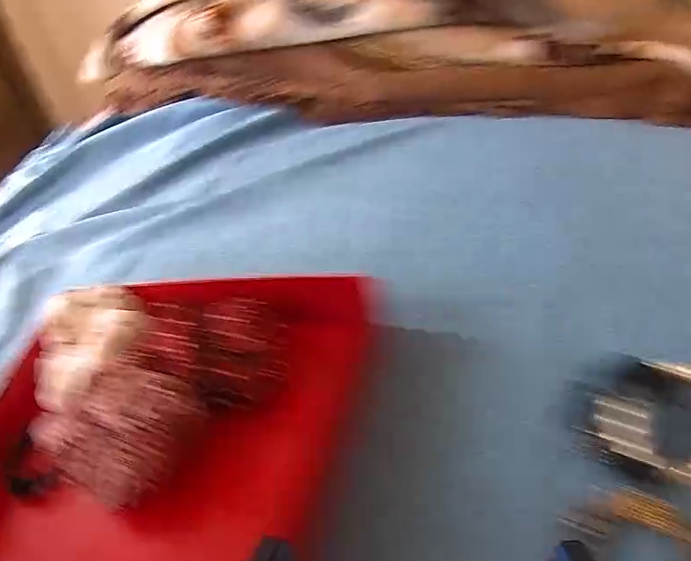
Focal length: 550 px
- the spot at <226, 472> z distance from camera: 24.1 centimeters
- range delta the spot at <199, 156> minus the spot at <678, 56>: 15.9 centimeters
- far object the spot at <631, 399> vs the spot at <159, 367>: The spot at <159, 367>
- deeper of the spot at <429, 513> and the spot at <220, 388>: The spot at <220, 388>
